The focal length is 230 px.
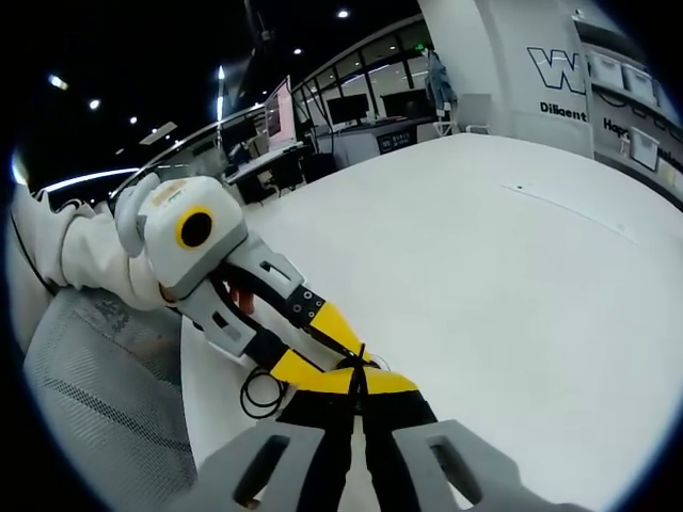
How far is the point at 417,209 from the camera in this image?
33.0cm

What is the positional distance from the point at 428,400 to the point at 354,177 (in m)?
0.524

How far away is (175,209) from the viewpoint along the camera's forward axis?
3.67 inches

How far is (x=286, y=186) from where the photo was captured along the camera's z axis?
329.5cm

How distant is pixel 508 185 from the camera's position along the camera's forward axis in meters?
0.332

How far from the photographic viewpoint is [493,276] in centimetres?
18.9

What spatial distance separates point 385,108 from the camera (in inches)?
108.83

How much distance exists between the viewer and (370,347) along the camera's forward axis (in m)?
0.172

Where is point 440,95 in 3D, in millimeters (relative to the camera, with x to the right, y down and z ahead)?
(893, -1677, 1681)

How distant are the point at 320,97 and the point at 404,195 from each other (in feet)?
15.812

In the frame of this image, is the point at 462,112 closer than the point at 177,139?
Yes

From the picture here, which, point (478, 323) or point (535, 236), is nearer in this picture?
point (478, 323)

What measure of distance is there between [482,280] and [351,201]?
0.296 meters

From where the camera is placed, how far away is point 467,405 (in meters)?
0.111

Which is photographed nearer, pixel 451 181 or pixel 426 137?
pixel 451 181

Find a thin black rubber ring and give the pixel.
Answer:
[348,363]

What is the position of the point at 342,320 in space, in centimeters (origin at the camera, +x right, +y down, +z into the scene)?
(-0.6, 3.8, 14.3)

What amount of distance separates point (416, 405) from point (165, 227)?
0.142 meters
